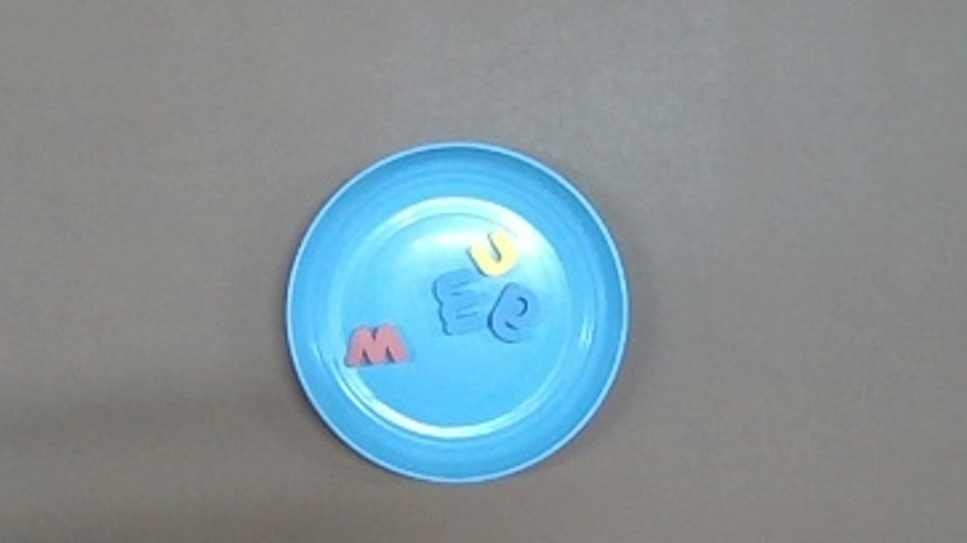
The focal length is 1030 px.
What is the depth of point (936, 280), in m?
0.618
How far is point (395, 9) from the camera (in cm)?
60.0
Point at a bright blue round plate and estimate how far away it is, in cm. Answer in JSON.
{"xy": [454, 291], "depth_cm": 61.2}
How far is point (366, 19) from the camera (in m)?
0.601
